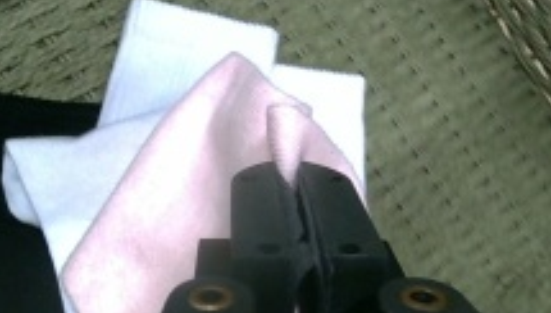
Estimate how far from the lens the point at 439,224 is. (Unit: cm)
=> 28.4 centimetres.
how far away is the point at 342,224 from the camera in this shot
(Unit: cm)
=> 8.9 centimetres.
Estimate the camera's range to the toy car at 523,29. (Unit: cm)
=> Not visible.
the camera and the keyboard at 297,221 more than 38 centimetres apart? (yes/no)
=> No keyboard in view.
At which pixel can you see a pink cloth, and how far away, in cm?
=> 180,203, 15.1 centimetres
